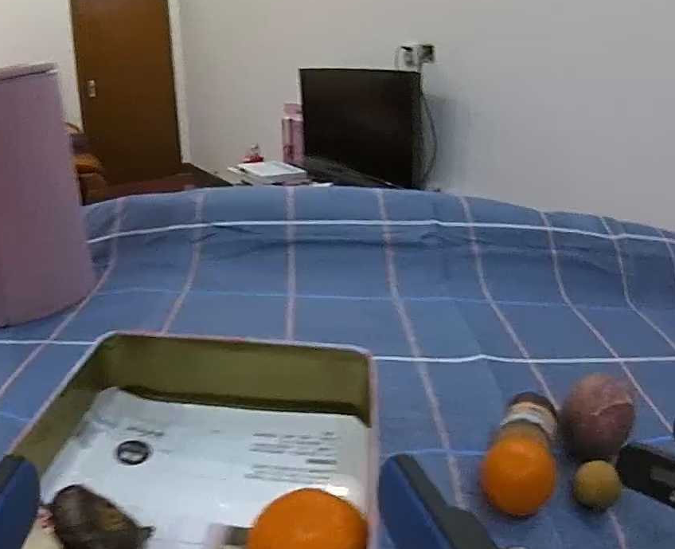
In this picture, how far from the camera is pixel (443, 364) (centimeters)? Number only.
32.8
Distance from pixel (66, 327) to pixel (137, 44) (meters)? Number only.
4.313
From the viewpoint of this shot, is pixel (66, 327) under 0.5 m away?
yes
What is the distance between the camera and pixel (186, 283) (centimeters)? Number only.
41.4
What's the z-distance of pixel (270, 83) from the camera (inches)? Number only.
109.9
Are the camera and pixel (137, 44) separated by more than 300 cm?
yes
